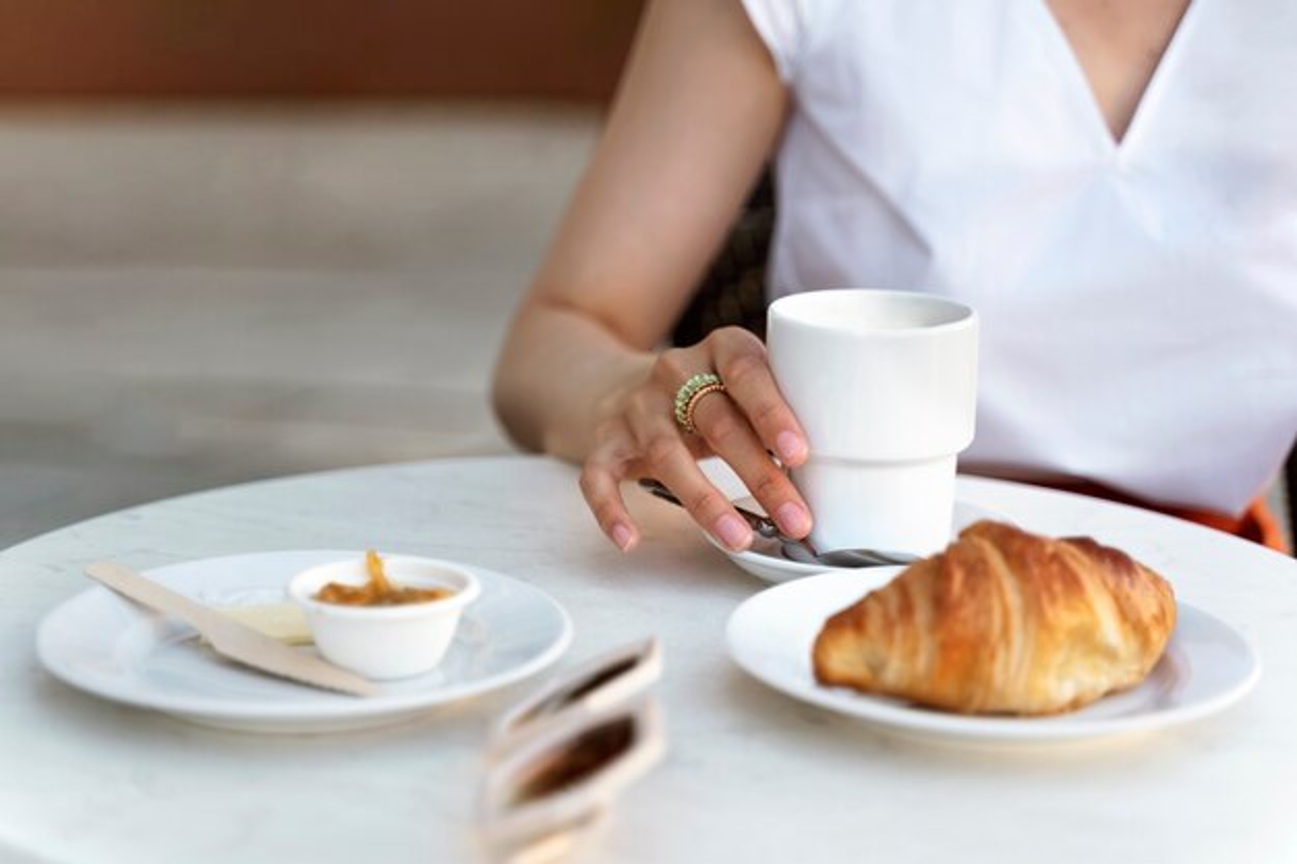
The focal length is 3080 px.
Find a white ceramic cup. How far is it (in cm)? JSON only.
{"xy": [877, 411], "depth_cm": 118.4}
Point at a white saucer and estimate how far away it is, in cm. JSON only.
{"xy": [274, 703], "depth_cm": 102.2}
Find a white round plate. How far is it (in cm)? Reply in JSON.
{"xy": [1150, 705], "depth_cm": 105.1}
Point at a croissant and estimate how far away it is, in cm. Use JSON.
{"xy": [1001, 626], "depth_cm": 101.7}
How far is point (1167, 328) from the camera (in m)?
1.57
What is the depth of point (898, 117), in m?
1.60
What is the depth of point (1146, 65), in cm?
157.4
